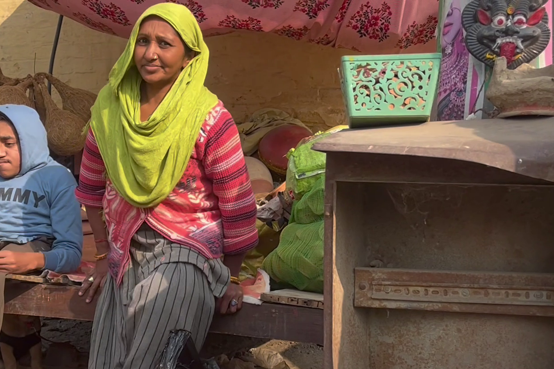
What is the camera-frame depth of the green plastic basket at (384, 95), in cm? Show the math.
Opposite edges: (341, 88), (437, 88)
Physical span across the line of sight ≈ 30.2 cm
Apparent span = 437 - 341 = 96 px
Focal length ≈ 780 px
Distance from the camera = focal length · physical span / apparent span = 780 · 30.2 / 96 = 245.4 cm
